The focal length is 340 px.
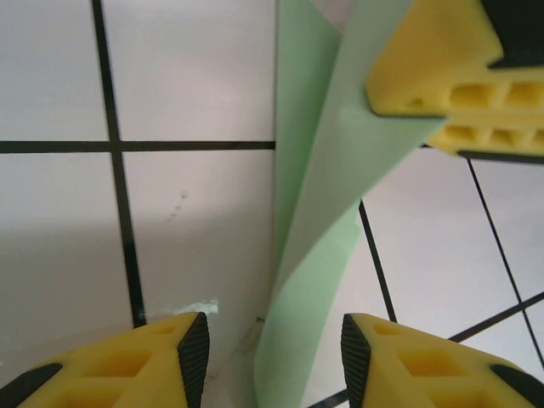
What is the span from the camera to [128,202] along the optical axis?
107mm

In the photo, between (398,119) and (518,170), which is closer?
(398,119)

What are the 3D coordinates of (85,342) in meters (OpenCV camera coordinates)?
(-0.051, 0.038, 0.092)

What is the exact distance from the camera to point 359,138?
107mm

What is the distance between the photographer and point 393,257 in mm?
154

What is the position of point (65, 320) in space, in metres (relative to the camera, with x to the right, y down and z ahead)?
(-0.056, 0.031, 0.091)

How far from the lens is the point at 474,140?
4.22 inches

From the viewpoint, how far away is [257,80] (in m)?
0.147

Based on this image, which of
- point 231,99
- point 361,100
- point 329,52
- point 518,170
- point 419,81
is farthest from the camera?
point 518,170

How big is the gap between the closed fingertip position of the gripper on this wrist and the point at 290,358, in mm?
30

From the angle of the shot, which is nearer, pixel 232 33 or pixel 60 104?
pixel 60 104

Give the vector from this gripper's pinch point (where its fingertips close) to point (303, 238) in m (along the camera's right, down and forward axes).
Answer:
(0.009, -0.024, 0.011)

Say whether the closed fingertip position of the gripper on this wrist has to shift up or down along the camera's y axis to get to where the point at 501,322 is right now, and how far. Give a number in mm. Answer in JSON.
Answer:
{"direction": "down", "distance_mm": 28}

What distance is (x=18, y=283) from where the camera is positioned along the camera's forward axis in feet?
0.290

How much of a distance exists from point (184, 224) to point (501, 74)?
98 mm

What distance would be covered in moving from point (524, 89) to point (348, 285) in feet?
0.289

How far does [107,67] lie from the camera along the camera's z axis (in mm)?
117

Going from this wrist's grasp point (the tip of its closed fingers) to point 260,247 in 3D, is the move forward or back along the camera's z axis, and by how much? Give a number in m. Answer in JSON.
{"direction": "forward", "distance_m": 0.031}

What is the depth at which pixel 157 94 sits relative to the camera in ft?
0.404

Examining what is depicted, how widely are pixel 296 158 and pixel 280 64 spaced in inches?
1.87

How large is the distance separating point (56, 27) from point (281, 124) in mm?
88

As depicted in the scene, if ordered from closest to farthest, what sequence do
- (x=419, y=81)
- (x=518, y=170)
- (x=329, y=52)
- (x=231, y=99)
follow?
(x=419, y=81)
(x=231, y=99)
(x=329, y=52)
(x=518, y=170)

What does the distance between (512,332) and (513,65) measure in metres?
0.162

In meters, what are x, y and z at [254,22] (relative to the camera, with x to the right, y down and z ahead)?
(-0.007, -0.086, 0.157)

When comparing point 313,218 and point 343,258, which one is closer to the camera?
point 313,218

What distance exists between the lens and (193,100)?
5.09 inches

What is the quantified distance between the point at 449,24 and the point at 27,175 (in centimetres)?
12.1
